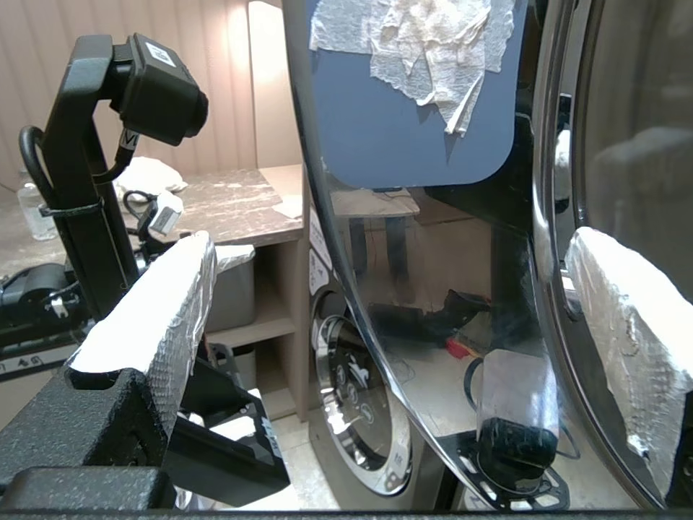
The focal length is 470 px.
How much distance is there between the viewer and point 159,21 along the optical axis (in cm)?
142.3

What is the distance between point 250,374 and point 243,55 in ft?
3.56

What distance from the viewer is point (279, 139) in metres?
1.69

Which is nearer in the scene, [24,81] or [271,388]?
[24,81]

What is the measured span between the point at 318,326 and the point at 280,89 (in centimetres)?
82.4

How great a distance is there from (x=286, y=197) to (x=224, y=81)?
45.1 centimetres

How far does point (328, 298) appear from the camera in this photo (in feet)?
4.13

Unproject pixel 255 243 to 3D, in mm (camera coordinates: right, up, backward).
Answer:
(-256, 49, -1322)

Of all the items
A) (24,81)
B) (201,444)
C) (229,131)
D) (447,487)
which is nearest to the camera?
(201,444)

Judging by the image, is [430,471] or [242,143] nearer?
[430,471]

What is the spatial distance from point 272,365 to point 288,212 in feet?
2.34

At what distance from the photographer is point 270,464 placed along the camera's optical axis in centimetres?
34.7

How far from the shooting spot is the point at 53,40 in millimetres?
1352

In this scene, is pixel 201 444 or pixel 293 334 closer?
pixel 201 444

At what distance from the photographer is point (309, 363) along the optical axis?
4.988ft

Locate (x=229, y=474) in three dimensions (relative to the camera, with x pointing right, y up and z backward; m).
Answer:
(-0.081, -0.149, -0.325)

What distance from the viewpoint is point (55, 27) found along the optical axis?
52.81 inches

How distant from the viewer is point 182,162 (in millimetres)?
1631

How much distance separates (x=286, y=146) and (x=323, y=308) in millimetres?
693

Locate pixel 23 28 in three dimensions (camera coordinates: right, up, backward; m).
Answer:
(-0.906, 0.649, -1.318)

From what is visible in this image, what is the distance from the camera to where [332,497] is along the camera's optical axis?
148.9cm

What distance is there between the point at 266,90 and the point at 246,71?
0.09m

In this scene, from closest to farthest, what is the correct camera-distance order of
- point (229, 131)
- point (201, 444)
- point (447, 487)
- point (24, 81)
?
point (201, 444) < point (447, 487) < point (24, 81) < point (229, 131)
